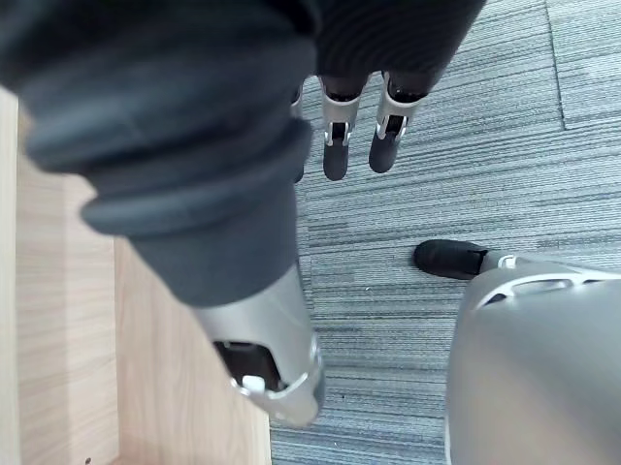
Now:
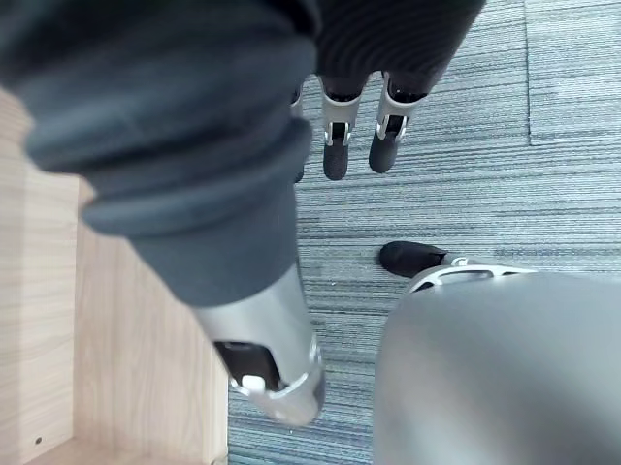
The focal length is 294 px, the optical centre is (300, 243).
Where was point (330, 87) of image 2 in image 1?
on the gripper
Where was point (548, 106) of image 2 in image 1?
[580, 87]
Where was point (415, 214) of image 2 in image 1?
[448, 211]
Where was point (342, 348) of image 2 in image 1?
[381, 354]
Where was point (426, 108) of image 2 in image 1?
[450, 103]
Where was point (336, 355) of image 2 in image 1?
[375, 362]
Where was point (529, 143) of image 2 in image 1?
[564, 128]
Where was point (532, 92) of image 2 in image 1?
[561, 75]
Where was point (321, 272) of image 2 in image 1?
[354, 278]
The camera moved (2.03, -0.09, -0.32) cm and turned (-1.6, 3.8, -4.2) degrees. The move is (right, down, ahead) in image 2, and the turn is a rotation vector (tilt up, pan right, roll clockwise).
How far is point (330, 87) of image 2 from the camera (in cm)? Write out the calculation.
In image 1: it moves with the camera, so can't triangulate
Depth by eye ≈ 12.3 cm
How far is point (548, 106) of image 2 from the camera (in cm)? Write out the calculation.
In image 1: (580, 87)
Lens distortion: too large to triangulate
Depth by eye ≈ 50.7 cm
